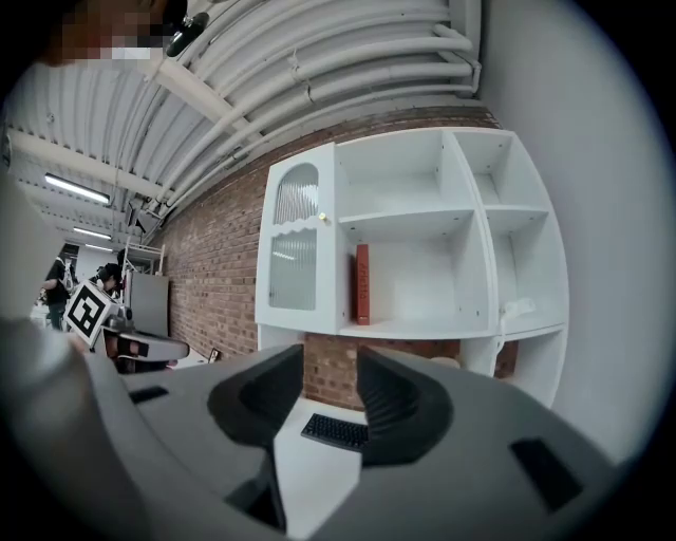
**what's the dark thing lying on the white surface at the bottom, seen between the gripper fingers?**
a black keyboard

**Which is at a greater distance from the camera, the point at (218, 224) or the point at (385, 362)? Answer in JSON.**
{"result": "point at (218, 224)"}

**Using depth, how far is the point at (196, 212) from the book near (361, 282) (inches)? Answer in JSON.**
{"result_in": 84.1}

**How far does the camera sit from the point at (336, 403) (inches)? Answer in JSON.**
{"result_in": 26.3}

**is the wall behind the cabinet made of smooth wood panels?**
no, the wall behind it is brick.

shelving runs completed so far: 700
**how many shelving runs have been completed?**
700 runs

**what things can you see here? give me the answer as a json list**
["white cabinet", "red book", "black keyboard", "brick wall", "ceiling pipes", "ceiling lights", "black and white square marker", "gripper fingers"]

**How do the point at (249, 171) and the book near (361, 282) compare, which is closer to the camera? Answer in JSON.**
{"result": "book near (361, 282)"}

